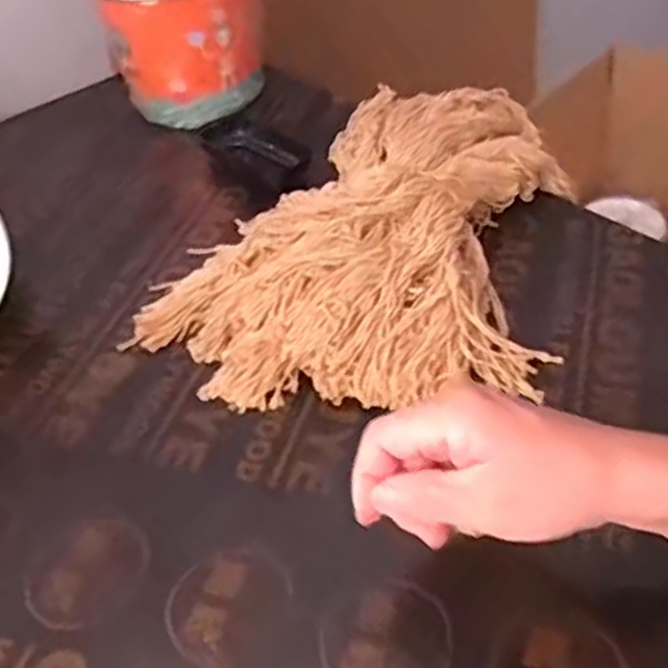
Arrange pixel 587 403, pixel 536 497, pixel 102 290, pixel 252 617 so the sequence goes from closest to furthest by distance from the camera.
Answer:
pixel 536 497
pixel 252 617
pixel 587 403
pixel 102 290

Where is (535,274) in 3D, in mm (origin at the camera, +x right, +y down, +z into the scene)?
(148, -44, 583)

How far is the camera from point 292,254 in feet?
1.848

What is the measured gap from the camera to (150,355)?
0.561 m

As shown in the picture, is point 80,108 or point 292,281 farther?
point 80,108

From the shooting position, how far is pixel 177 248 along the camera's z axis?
65.3 cm

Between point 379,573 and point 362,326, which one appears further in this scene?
point 362,326

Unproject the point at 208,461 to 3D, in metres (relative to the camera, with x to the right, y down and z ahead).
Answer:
(-0.073, 0.074, 0.490)

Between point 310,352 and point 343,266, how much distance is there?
63 millimetres

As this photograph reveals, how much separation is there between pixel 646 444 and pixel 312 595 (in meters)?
0.184

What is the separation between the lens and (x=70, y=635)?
0.421 meters

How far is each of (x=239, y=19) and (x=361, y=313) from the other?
38.8 centimetres

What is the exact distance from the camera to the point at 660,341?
0.521 metres

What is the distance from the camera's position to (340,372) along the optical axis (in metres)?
0.510

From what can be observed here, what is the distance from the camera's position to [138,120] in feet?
2.602

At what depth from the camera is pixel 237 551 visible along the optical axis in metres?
0.444

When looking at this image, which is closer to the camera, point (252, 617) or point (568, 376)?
point (252, 617)

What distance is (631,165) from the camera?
1272 millimetres

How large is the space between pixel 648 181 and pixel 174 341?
0.984 meters

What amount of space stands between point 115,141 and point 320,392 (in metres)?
0.395

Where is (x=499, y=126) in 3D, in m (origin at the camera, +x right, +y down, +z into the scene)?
(0.138, -0.172, 0.653)

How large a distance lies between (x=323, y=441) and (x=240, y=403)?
60 millimetres

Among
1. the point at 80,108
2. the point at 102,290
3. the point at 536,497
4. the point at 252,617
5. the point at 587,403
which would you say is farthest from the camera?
the point at 80,108
